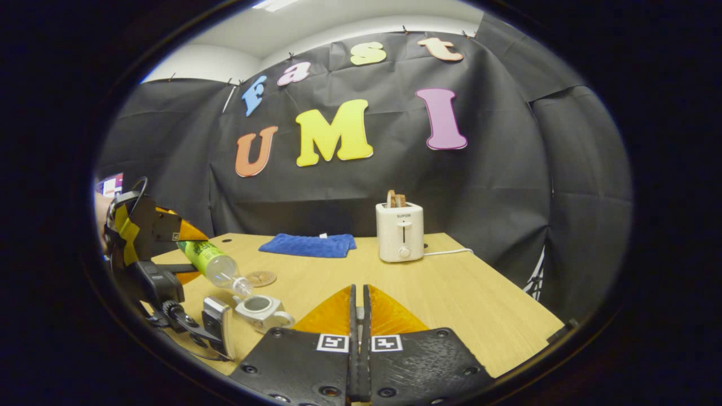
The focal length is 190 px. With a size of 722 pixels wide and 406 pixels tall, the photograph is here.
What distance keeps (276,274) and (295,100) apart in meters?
0.937

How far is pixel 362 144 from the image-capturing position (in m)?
0.676

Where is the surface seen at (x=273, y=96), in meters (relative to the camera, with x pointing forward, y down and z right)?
(0.788, -0.772, -0.542)

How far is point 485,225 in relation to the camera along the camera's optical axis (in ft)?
1.852

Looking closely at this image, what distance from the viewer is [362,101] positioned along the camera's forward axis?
659mm

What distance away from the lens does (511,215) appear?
0.507 metres

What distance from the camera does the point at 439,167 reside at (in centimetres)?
59.6

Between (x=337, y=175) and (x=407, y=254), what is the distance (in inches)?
17.90

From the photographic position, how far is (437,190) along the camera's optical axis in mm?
624

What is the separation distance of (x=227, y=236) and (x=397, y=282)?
0.916m

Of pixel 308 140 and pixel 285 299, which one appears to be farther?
pixel 308 140

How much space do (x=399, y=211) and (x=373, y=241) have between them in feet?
0.902

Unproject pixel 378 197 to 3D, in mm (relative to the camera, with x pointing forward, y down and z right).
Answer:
(680, -46, 61)

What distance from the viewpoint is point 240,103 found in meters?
0.851

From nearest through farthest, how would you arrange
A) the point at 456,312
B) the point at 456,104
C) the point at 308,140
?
the point at 456,312, the point at 456,104, the point at 308,140

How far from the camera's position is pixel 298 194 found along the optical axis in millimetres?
755

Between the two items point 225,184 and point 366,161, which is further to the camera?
point 225,184

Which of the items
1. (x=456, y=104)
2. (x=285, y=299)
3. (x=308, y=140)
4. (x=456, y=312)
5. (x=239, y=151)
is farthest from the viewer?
(x=239, y=151)

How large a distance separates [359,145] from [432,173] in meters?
0.311

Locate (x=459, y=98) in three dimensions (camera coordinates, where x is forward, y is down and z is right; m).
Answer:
(0.502, -0.489, 0.383)

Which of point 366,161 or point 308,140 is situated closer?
point 366,161

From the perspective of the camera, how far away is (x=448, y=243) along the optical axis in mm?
560

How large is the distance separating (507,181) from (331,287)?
2.290ft
